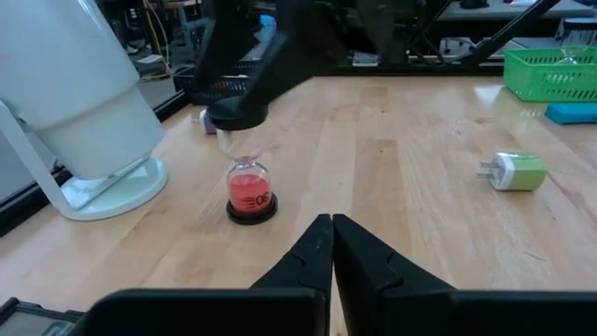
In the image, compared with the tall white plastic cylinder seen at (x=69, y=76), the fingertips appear lower.
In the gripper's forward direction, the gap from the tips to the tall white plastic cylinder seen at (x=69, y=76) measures 13.1 cm.
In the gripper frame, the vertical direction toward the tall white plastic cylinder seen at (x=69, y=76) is up.
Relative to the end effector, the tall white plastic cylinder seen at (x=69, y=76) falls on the left.
